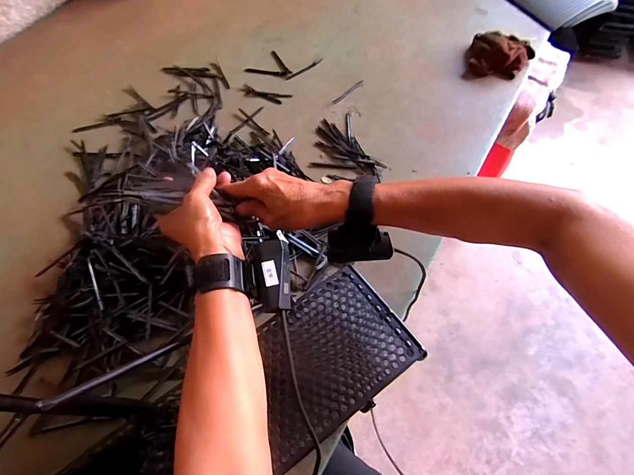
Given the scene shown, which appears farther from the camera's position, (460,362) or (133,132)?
(460,362)

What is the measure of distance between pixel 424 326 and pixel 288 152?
72.2 centimetres

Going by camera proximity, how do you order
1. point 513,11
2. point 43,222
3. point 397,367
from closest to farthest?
point 397,367
point 43,222
point 513,11

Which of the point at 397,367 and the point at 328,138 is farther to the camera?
the point at 328,138

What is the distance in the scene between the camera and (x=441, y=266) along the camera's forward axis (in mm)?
1148

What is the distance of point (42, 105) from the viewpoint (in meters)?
0.719

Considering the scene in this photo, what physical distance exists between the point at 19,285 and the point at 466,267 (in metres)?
1.081

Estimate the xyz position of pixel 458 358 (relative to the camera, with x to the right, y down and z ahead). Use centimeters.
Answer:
(41.0, 34.9, 103.3)

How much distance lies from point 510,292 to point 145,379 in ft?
3.295

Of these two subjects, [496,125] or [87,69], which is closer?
[496,125]

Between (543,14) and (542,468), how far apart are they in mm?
1112

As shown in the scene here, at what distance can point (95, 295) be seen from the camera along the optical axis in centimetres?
49.9

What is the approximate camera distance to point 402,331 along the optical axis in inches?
16.57

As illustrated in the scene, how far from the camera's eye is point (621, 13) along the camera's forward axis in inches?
49.53

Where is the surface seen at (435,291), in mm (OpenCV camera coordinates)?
(384, 174, 1156)

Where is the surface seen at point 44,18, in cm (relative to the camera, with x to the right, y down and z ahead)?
(-67.0, -53.8, 88.0)

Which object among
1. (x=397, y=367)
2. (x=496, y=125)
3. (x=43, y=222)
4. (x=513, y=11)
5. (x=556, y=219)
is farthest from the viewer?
(x=513, y=11)

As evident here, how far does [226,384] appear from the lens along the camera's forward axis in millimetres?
275

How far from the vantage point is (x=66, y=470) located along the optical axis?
364 mm

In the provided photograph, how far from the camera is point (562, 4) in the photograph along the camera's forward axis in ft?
2.664

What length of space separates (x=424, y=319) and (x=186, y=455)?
3.141 ft

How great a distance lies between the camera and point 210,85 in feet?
2.447

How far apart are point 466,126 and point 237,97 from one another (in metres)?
0.453
